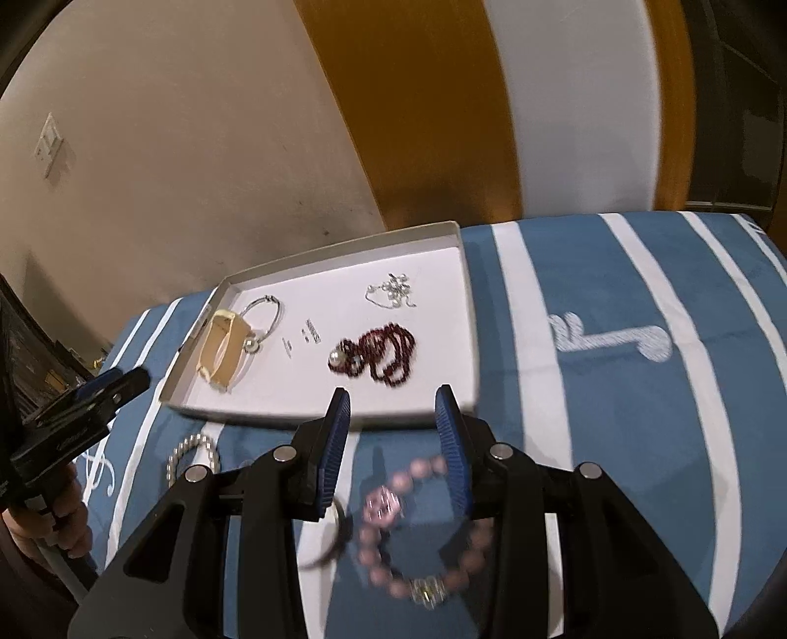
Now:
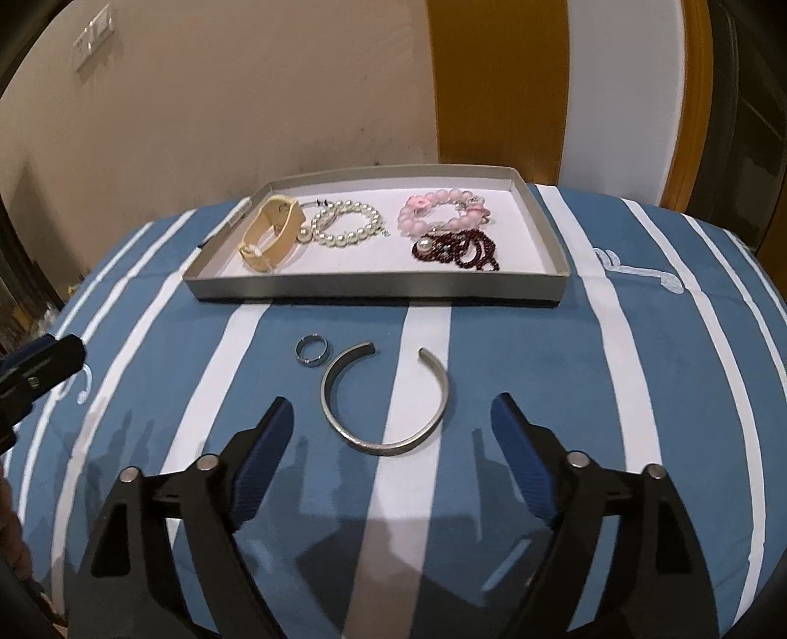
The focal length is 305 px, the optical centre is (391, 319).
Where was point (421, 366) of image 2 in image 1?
hidden
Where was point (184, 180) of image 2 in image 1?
[165, 269]
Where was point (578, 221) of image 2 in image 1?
[537, 276]
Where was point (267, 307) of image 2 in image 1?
[222, 429]
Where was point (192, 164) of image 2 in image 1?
[166, 255]
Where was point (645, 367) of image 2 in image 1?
hidden
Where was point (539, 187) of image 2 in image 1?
[495, 229]
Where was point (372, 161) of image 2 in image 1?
[321, 231]
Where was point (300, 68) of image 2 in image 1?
[224, 154]
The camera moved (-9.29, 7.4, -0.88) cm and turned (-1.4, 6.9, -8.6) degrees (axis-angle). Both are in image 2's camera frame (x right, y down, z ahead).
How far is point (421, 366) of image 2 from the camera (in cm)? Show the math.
In image 1: hidden, so can't triangulate
Estimated depth ~ 16.9 cm
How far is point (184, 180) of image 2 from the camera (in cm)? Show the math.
In image 1: (165, 269)
Lens distortion: too large to triangulate
Estimated depth ~ 40.9 cm
